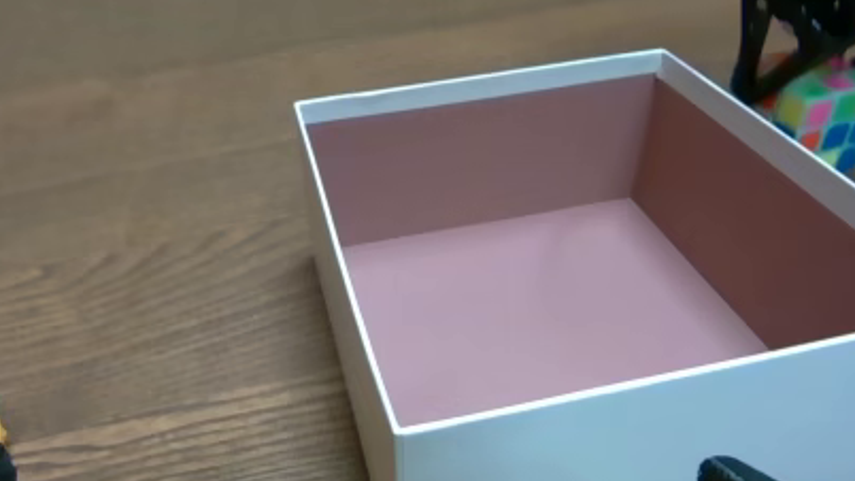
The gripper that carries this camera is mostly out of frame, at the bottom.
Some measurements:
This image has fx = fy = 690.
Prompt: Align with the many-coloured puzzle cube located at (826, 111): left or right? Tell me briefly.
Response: Right, as far as I can tell.

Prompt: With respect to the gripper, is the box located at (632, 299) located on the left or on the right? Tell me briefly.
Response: Right, as far as I can tell.

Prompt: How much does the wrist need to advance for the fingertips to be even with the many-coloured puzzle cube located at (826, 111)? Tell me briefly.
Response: Looks like 0.286 m.

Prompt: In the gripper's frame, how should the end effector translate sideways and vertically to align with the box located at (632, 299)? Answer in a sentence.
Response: The in-plane displacement from the gripper axis to the box located at (632, 299) amounts to 0.134 m to the right and 0.103 m down.

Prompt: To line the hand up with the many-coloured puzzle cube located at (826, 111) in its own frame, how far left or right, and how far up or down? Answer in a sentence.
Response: Shift 0.251 m to the right and 0.029 m down.

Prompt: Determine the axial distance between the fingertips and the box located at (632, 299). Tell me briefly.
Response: 0.216 m along the approach axis.

